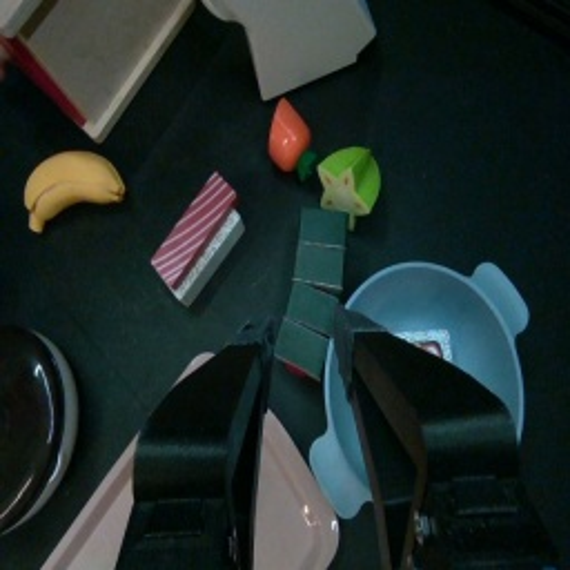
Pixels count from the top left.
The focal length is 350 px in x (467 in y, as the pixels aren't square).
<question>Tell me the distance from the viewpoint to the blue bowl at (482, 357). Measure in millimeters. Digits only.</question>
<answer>239</answer>
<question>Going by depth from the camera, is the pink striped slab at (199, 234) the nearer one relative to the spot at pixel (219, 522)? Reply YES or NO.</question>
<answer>NO</answer>
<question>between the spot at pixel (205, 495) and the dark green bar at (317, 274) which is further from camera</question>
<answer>dark green bar at (317, 274)</answer>
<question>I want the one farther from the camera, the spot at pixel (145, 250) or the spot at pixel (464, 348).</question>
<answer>spot at pixel (145, 250)</answer>
